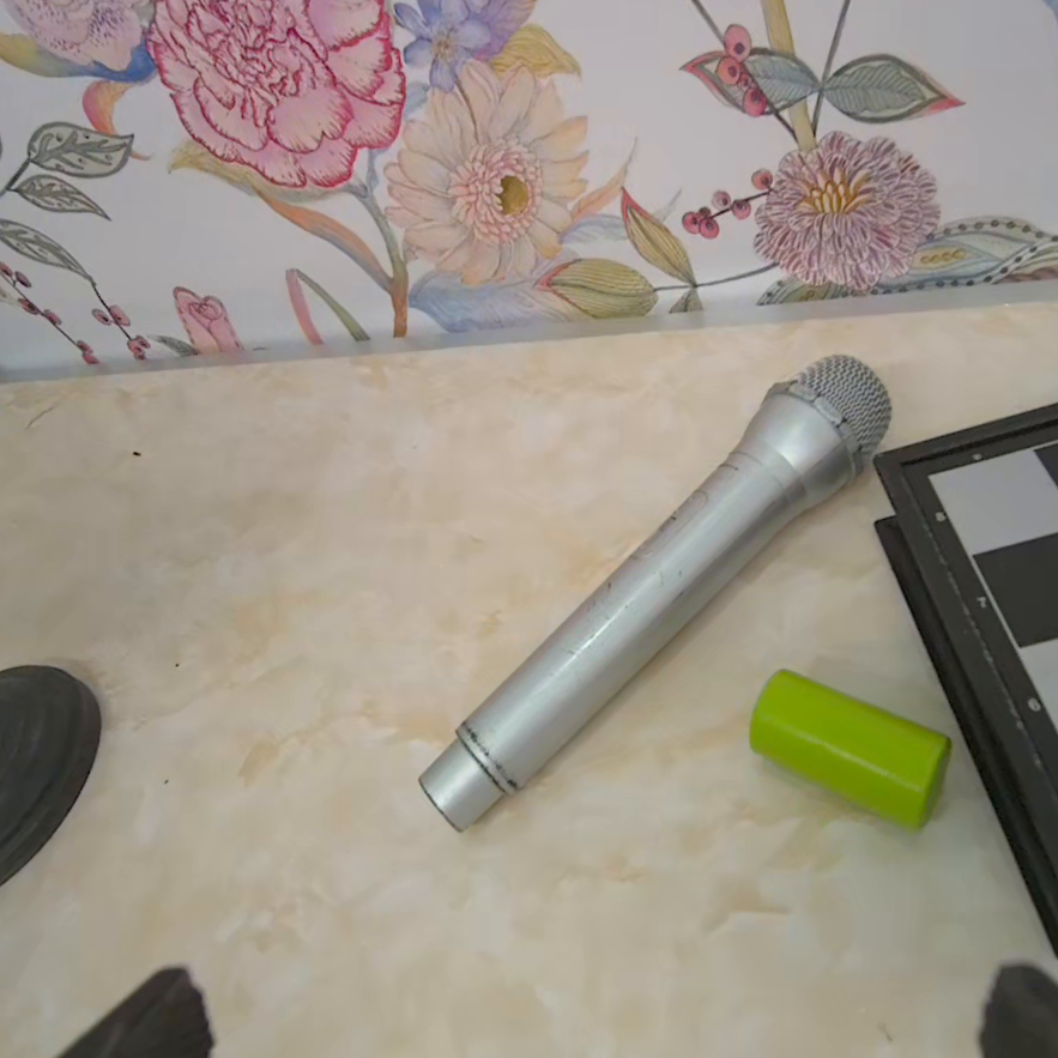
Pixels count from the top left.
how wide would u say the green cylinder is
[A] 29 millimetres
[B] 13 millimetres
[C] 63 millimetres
A
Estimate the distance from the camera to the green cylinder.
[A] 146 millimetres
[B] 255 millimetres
B
